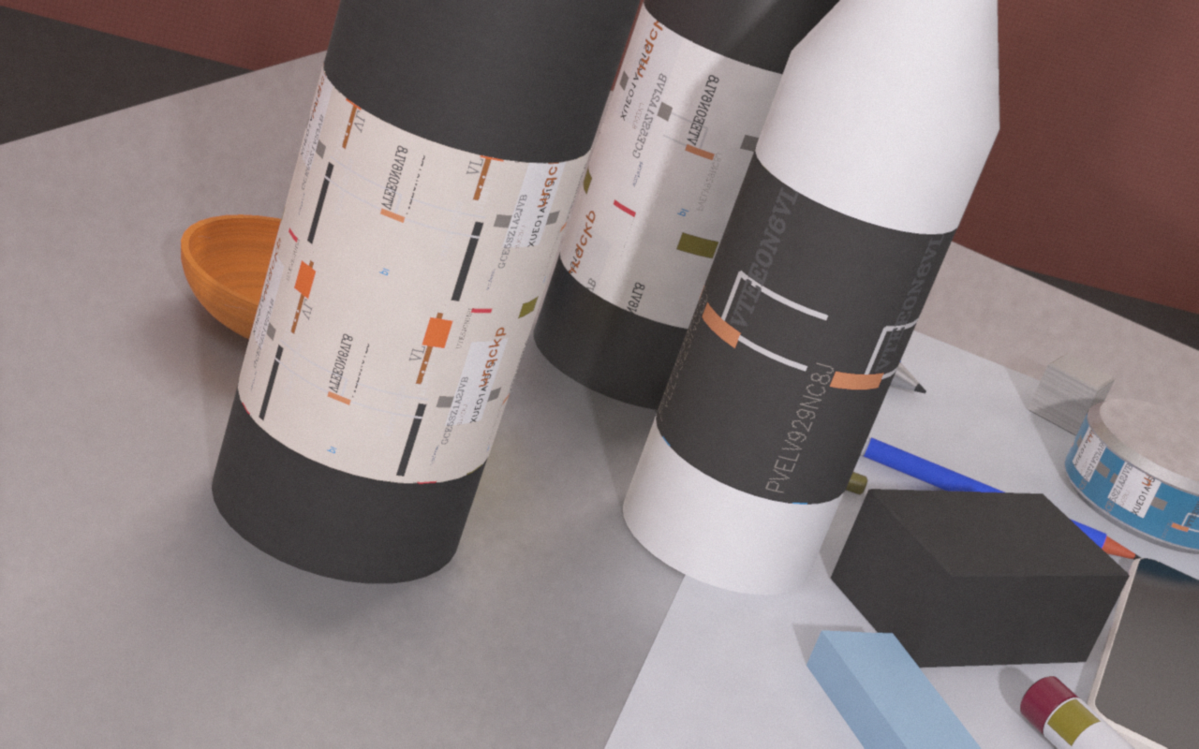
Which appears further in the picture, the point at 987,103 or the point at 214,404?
the point at 214,404

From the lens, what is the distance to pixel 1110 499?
87.4 centimetres

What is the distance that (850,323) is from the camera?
0.674 metres

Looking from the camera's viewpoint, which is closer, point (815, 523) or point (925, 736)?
point (925, 736)

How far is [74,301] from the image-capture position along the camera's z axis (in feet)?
2.491

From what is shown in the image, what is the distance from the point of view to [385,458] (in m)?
0.627

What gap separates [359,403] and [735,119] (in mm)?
234

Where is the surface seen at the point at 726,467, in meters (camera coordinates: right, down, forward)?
(0.045, 0.033, 0.701)

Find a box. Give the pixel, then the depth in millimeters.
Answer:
(978,577), 699 millimeters

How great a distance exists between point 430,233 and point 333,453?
83mm

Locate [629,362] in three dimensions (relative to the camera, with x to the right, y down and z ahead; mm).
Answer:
(13, -5, 826)

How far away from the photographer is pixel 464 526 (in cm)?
67.8

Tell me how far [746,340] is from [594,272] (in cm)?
15.0

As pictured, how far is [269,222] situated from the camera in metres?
0.817

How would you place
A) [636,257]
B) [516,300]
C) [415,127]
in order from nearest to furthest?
[415,127], [516,300], [636,257]

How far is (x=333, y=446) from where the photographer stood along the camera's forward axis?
0.625m

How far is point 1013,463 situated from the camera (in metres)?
0.904

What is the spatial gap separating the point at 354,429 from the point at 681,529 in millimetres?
148
